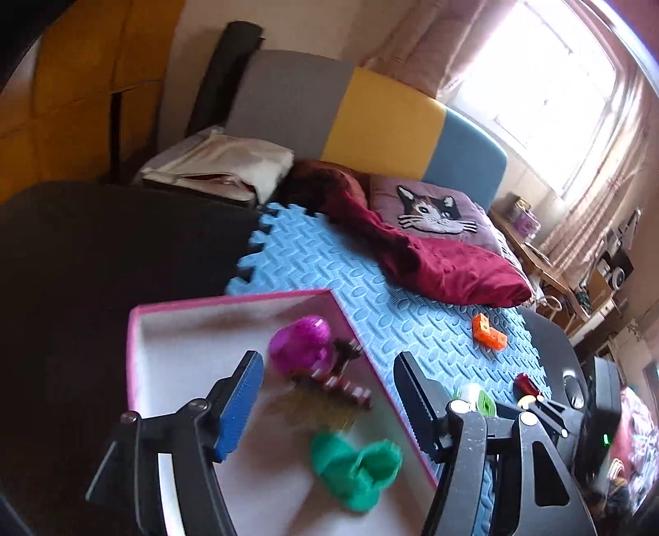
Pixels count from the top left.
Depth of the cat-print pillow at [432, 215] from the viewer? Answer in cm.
Approximately 70.3 cm.
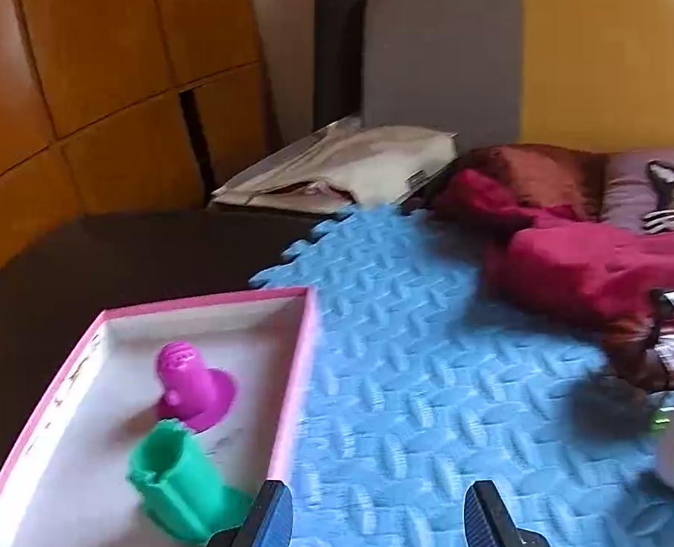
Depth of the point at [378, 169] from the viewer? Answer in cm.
Approximately 66.6 cm.
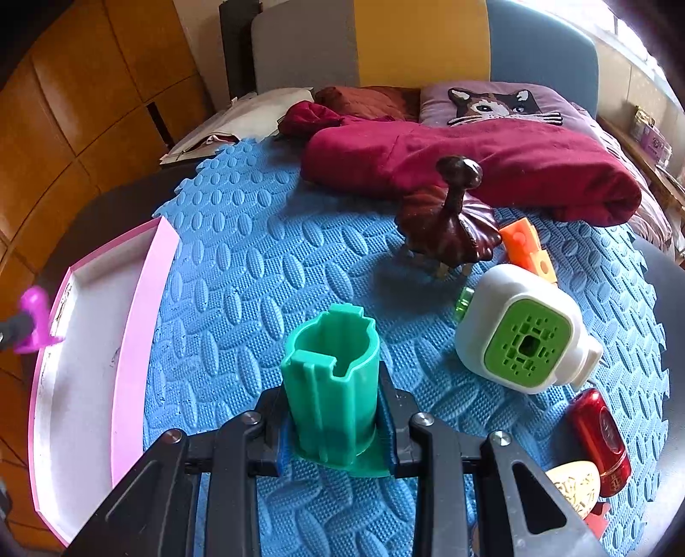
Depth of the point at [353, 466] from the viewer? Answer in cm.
Approximately 8.5 cm.
